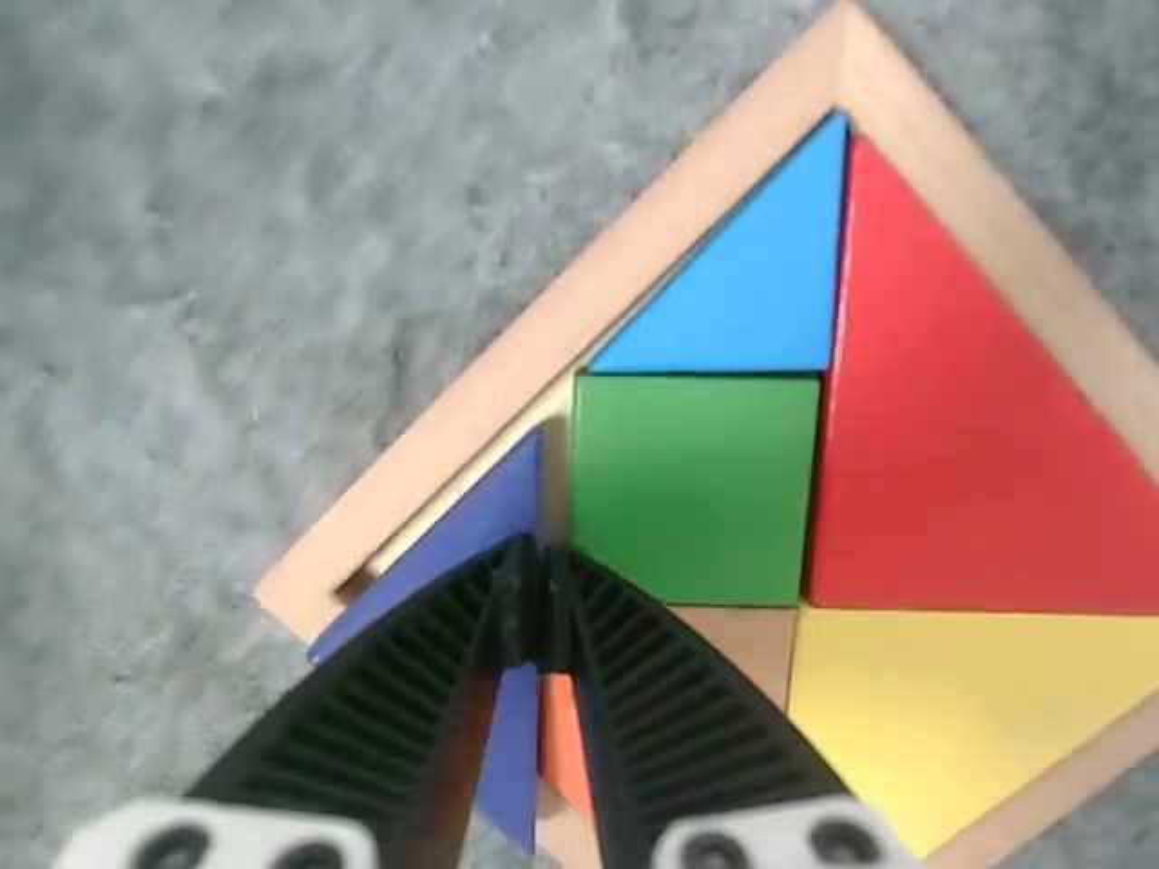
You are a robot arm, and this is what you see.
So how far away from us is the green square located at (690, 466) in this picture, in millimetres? Close to 120 mm.
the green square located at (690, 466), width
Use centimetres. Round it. Looks like 3 cm.
